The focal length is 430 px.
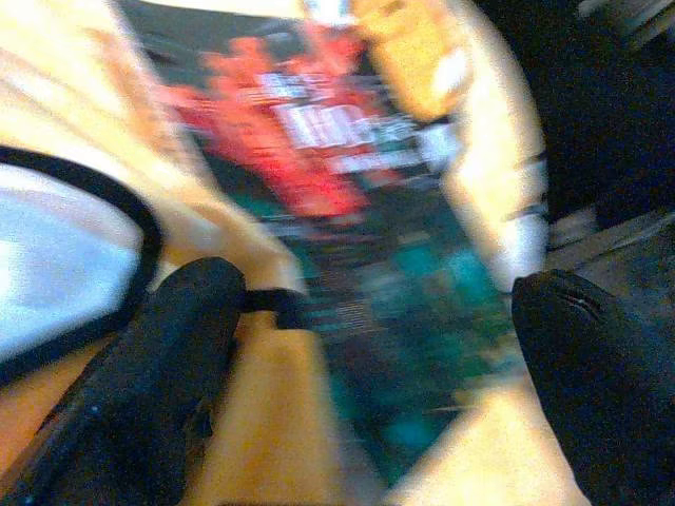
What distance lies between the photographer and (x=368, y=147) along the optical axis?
217 millimetres

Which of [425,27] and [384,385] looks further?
[425,27]

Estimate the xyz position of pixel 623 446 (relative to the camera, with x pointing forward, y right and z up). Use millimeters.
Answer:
(63, 42, -29)

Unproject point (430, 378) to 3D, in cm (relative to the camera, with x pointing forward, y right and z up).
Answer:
(16.3, 3.4, -4.8)

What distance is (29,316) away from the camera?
7.6 cm

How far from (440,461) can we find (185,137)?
0.14 meters

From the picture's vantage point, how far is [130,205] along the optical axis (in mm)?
97

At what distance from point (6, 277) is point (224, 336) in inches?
1.55

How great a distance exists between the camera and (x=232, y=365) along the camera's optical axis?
9.2 cm

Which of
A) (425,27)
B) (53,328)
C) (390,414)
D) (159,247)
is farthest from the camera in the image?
(425,27)

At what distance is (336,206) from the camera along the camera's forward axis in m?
0.18

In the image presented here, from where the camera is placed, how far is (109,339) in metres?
0.09

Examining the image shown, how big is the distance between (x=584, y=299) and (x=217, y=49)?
17.2 centimetres

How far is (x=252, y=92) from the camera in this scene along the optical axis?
0.597 ft

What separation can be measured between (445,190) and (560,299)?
0.18 m

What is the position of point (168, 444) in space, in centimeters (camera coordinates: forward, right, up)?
(6.2, -2.5, -2.8)

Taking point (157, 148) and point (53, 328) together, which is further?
point (157, 148)

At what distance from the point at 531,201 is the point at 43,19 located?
32.2 cm

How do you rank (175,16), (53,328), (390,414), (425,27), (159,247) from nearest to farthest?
(53,328) → (159,247) → (390,414) → (175,16) → (425,27)

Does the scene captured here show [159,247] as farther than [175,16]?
No

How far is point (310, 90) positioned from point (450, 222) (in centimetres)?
10.0

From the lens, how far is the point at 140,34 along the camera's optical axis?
0.17m

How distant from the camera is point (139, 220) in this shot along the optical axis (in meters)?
0.10
